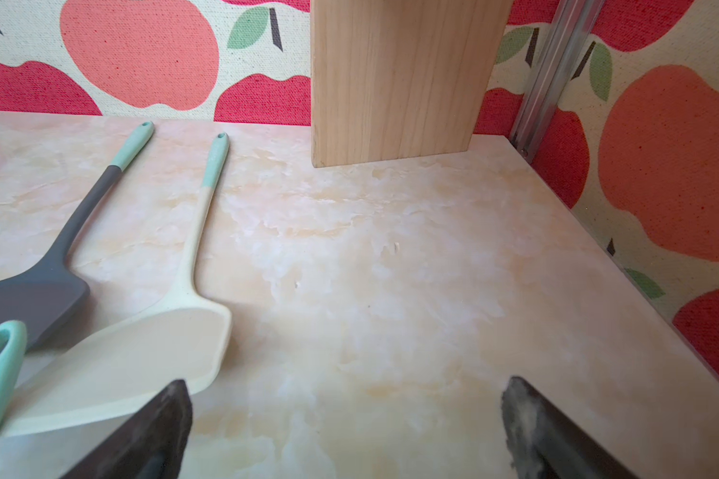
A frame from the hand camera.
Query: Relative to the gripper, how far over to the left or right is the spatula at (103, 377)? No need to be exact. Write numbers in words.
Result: left: one hundred seven millimetres
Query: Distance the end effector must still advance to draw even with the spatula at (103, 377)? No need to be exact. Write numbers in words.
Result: thirty-four millimetres
